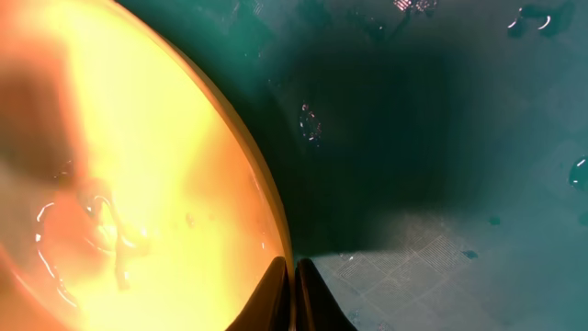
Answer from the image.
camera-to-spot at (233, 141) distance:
97 millimetres
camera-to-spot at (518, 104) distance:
75 millimetres
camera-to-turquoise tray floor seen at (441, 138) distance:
82 millimetres
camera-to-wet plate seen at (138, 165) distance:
112 millimetres
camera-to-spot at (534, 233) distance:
83 millimetres
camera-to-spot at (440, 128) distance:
82 millimetres
